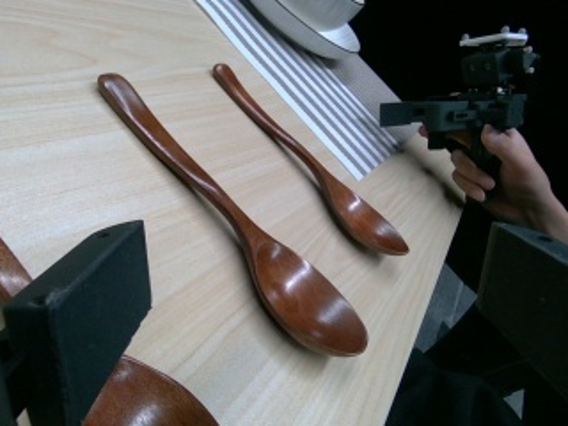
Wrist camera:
Query: I'd like the distance from the camera to the spot at pixel column 421, row 311.
[a] 98.9 cm
[b] 50.1 cm
[c] 25.4 cm
[d] 195.4 cm
Result: c
Query: In the actual world, the spot at pixel column 549, row 366 is how far from the spot at pixel column 476, row 47?
[a] 24.1 cm
[b] 40.5 cm
Result: b
Query: the depth at the spot at pixel column 402, row 180?
[a] 37.4 cm
[b] 73.9 cm
Result: a
Query: How far away from the viewer does the spot at pixel column 549, row 366 sit?
[a] 7.5 cm
[b] 5.0 cm
Result: a
Query: distance camera the spot at pixel column 476, row 47
[a] 14.0 cm
[b] 39.5 cm
[c] 23.5 cm
Result: b
Query: Camera-to-spot at pixel column 187, row 378 range?
[a] 13.4 cm
[b] 23.3 cm
Result: a
Query: Say the depth of the spot at pixel column 386, row 169.
[a] 36.5 cm
[b] 73.0 cm
[c] 51.6 cm
[d] 103.3 cm
Result: a
Query: Tell me the distance from the viewpoint to the spot at pixel column 352, row 41.
[a] 48.2 cm
[b] 31.3 cm
Result: a
